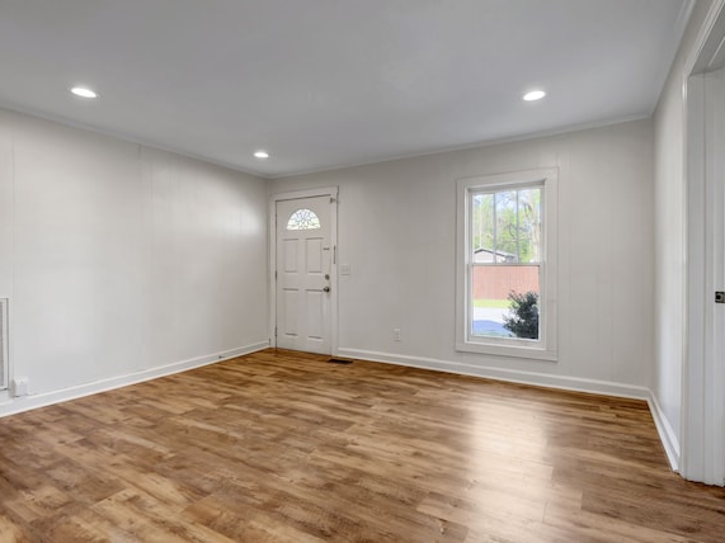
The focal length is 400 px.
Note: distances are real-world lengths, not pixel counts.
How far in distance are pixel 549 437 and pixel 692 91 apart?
2245 millimetres

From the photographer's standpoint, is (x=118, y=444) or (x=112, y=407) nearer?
(x=118, y=444)

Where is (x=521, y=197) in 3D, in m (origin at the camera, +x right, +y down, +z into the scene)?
(1.65, -0.78, 4.14)

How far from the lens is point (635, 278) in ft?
11.6

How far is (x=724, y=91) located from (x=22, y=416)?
203 inches

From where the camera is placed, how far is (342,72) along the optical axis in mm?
2715

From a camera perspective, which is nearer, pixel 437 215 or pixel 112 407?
pixel 112 407

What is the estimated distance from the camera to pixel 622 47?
2.42 metres

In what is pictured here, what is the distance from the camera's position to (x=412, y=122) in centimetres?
364

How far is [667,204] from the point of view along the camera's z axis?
108 inches

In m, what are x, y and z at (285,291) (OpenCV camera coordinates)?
(-1.13, 0.28, 5.75)

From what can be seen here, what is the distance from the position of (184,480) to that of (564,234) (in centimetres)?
371

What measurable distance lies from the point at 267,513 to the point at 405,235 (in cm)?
340

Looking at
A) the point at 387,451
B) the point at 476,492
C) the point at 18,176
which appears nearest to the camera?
the point at 476,492

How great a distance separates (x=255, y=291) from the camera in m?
5.61

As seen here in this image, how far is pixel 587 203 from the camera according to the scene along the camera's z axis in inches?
147

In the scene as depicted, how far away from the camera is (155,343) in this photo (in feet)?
14.1

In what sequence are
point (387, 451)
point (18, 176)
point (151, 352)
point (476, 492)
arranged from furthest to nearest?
point (151, 352)
point (18, 176)
point (387, 451)
point (476, 492)

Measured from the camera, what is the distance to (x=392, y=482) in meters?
2.17

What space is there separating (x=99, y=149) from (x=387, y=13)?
10.5 feet

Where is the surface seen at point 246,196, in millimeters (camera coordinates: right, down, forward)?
(-1602, -1048, 5467)

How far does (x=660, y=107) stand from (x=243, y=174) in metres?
4.58

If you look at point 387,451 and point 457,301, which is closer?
point 387,451
